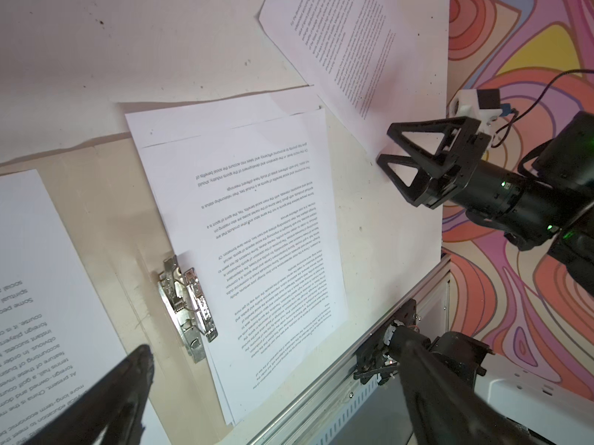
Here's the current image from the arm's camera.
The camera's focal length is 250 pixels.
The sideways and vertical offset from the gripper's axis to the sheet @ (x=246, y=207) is 2.5 cm left and 2.0 cm down.
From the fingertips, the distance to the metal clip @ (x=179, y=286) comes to 16.1 cm.
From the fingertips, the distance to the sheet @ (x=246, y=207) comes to 18.3 cm.
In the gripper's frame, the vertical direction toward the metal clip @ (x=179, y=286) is down.
